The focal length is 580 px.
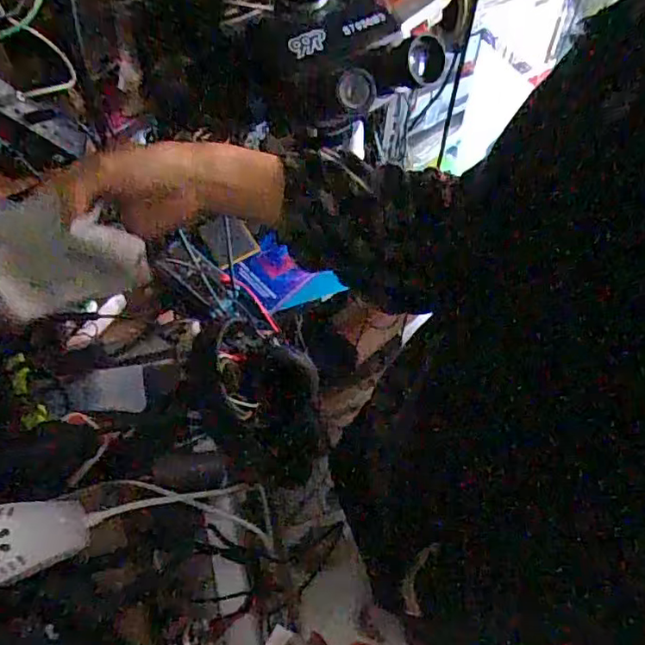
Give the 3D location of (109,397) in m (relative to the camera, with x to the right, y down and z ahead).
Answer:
(-0.228, 0.081, 0.617)

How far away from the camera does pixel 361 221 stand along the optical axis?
1.445 feet

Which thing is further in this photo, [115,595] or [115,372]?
[115,372]

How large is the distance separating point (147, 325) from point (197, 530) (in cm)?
25.1

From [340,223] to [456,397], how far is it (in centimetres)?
17.4

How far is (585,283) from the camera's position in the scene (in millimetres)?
429

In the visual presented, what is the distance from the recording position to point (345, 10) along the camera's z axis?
543 mm

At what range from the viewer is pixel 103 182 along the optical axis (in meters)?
0.411

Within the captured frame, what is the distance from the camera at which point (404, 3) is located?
653 mm

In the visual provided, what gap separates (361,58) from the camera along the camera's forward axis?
21.15 inches

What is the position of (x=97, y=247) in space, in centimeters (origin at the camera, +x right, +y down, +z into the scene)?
(-16.1, -5.3, 41.8)

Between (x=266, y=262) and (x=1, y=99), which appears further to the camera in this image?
(x=266, y=262)

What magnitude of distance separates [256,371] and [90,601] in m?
0.322

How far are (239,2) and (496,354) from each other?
468 millimetres

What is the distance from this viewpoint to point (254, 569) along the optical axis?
0.558m

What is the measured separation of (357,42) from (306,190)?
18.5 centimetres

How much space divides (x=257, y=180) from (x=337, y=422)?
1.165 feet

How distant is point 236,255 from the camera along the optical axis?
0.832 meters

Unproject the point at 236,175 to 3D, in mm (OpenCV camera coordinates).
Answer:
(-63, -107, 426)

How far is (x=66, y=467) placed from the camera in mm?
542

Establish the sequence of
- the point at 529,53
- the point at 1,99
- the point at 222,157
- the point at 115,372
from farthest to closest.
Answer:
the point at 529,53, the point at 115,372, the point at 1,99, the point at 222,157

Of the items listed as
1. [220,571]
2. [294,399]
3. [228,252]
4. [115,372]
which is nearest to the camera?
[220,571]

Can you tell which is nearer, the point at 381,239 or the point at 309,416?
the point at 381,239
